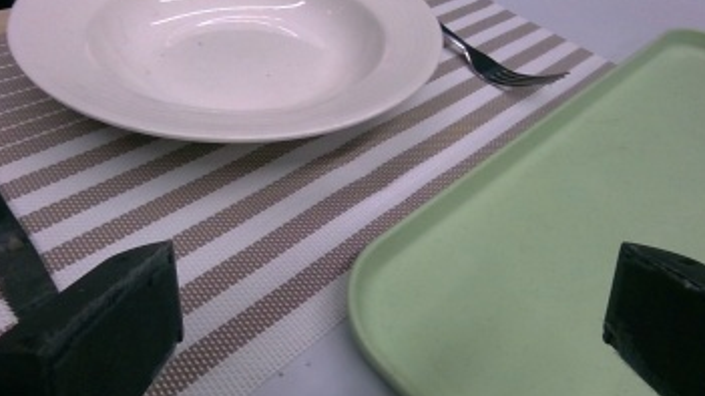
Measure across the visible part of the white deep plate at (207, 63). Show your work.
Real span ≈ 18.1 cm
Edge pixels: (19, 64), (434, 64)
Apparent span = 434 - 19 = 415 px
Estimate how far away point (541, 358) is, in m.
0.157
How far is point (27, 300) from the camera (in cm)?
15.0
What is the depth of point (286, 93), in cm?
23.1
